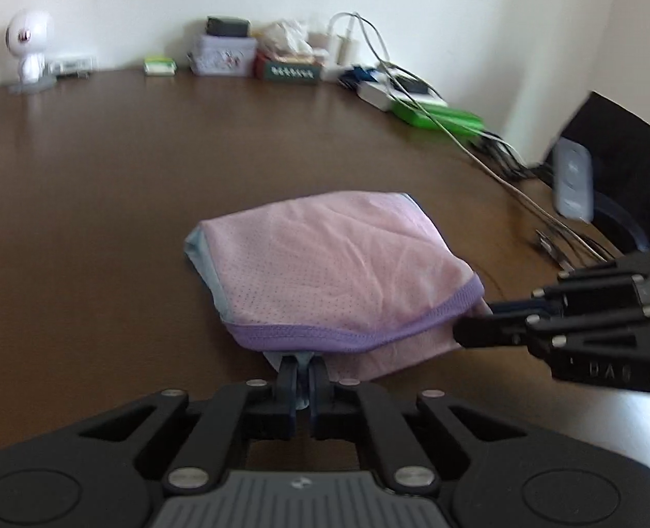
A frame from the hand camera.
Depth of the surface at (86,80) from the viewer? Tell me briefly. 453 millimetres from the camera.
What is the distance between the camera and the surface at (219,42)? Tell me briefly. Roughly 530 millimetres from the viewpoint.
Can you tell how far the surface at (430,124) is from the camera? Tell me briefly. 556 millimetres from the camera.
